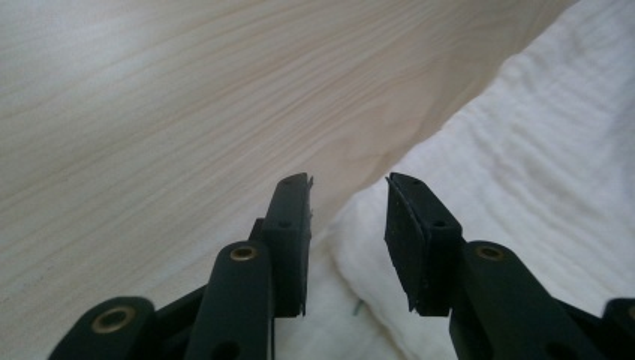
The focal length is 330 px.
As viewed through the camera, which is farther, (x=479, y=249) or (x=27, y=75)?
(x=27, y=75)

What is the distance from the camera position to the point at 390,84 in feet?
0.671

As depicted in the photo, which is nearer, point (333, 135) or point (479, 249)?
point (479, 249)

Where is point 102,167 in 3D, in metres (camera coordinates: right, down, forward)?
(-0.089, -0.005, 0.134)

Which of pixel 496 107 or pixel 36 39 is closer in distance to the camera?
pixel 36 39

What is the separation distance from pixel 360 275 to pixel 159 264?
0.079 meters

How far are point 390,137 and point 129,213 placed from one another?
132 mm

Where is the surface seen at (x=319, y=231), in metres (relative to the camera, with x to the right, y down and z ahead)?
(0.001, 0.023, 0.143)

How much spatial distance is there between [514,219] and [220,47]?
189 mm

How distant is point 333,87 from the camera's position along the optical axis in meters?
0.191

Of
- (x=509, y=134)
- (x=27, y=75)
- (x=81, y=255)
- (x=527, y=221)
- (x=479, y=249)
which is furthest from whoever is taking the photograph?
(x=509, y=134)

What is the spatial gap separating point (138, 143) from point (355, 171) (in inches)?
3.98

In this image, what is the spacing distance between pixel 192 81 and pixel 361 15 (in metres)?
0.138

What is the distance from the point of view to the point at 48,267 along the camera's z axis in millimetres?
111

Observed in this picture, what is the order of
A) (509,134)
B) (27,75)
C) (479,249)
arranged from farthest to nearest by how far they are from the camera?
(509,134) > (27,75) > (479,249)

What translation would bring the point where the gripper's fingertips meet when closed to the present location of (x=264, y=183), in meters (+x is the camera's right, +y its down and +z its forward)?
(-0.034, -0.006, 0.034)

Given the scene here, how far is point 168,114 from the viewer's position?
0.154 metres

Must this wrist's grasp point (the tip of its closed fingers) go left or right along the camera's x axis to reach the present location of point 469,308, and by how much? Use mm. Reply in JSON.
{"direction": "right", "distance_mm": 21}

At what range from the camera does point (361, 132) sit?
178 mm

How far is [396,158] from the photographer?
17.5 cm

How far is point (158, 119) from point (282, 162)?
0.061 meters

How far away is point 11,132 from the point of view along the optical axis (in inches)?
5.18

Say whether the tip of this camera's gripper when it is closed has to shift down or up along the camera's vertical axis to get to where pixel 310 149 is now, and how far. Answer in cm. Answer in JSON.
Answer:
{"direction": "up", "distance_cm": 2.3}

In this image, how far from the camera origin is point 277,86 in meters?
0.181

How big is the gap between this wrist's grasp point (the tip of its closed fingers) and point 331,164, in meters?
0.052

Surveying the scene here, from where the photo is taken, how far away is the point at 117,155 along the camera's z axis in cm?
13.8

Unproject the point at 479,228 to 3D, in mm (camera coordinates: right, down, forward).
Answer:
(82, 25, 164)
